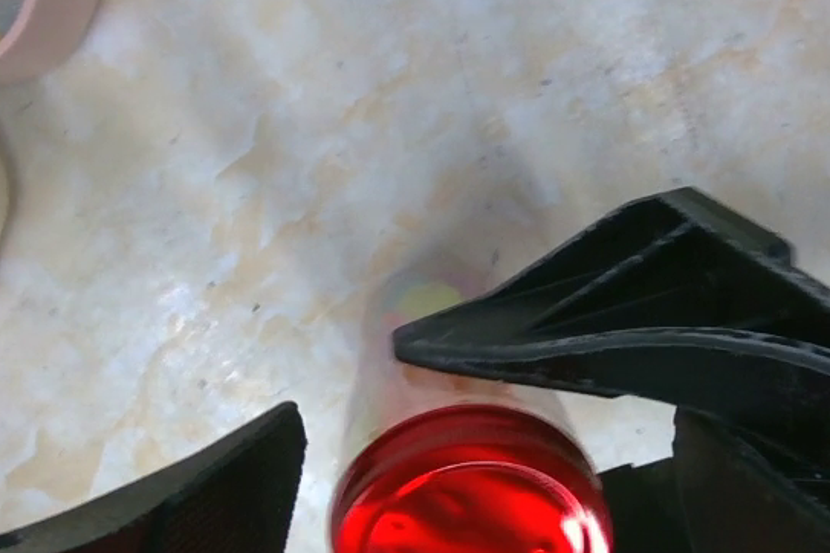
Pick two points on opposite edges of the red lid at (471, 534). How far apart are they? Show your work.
Real size ≈ 6.0 cm
Opposite edges: (332, 534), (610, 534)
Apparent size = 610 - 332 = 278 px
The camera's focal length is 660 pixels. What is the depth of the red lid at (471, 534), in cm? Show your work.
Distance from the camera = focal length × real size / apparent size = 660 × 6.0 / 278 = 14.2 cm
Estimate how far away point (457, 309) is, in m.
0.178
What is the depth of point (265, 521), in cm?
12.1
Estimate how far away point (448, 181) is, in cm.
23.8
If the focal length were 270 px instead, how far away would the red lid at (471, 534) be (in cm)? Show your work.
Distance from the camera = focal length × real size / apparent size = 270 × 6.0 / 278 = 5.8 cm
